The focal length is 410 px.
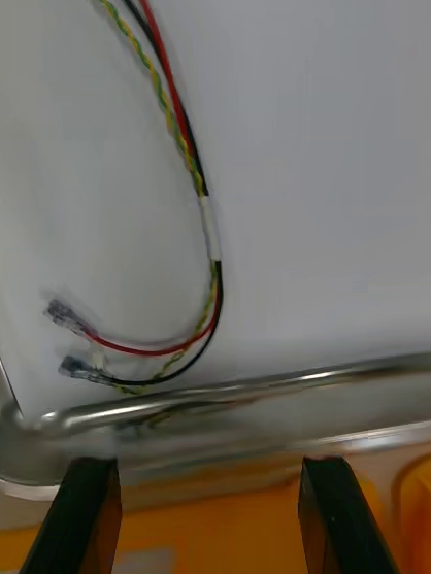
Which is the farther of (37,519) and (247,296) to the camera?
(37,519)

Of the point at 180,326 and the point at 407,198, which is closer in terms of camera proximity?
the point at 407,198

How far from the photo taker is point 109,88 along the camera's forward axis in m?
0.13

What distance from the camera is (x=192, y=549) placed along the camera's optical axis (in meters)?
0.19

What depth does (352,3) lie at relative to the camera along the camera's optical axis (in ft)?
0.40

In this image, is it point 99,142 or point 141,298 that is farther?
point 141,298

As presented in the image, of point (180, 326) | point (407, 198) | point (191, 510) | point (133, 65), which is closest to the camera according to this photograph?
point (133, 65)

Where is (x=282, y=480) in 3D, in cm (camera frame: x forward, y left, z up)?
(21.0, -3.4, -9.8)

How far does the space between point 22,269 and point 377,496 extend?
205 millimetres

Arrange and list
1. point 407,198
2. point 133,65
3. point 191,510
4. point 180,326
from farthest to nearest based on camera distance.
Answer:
point 191,510
point 180,326
point 407,198
point 133,65

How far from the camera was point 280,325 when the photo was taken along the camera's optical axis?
0.17 metres

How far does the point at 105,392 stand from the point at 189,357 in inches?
1.65

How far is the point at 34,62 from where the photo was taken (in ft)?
0.41

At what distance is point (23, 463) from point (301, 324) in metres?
0.13

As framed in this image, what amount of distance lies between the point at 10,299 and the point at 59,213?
0.04m

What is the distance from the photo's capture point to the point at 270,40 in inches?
4.91

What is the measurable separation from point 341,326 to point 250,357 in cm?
4.0

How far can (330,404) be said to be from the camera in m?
0.17

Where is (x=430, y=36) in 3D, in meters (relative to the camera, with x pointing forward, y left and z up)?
(0.125, -0.068, 0.079)

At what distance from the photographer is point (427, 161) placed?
0.465ft

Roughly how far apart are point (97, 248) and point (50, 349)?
0.05 meters

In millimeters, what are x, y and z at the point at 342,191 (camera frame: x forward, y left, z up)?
(146, -46, 35)

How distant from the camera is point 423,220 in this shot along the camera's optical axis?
5.93 inches
